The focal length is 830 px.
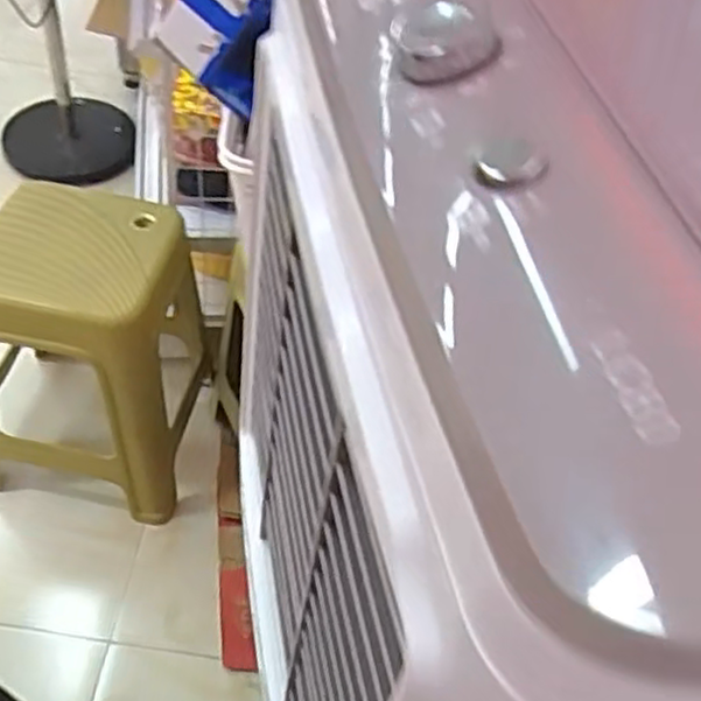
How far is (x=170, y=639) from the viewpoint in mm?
1242

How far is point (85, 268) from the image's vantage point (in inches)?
44.74

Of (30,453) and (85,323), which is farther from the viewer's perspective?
(30,453)

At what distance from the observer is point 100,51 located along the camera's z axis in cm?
193.8

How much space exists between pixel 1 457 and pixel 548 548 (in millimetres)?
1199

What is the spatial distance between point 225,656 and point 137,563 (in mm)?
223

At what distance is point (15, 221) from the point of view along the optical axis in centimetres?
120.2

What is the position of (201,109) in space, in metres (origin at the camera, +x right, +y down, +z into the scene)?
(-0.242, -0.391, 1.344)

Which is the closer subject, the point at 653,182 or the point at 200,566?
the point at 653,182

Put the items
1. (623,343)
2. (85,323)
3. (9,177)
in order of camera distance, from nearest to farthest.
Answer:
(623,343) → (85,323) → (9,177)

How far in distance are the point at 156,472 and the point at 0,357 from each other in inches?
12.25

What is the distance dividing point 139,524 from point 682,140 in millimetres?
1172

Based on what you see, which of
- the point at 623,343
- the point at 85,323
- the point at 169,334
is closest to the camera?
the point at 623,343

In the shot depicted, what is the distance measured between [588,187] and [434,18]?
11.9cm

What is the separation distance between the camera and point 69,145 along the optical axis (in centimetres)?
190.9

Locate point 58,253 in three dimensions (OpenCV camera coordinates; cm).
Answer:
(-40.7, -13.5, 115.2)

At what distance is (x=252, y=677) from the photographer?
1.207 m

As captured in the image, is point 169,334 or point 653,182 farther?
point 169,334

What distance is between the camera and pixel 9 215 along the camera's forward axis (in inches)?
47.47

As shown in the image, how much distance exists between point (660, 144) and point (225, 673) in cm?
107.1

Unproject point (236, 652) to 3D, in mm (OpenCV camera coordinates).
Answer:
(-169, 448, 1221)

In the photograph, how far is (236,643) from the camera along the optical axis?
123.1 cm

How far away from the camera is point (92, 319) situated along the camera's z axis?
1092mm
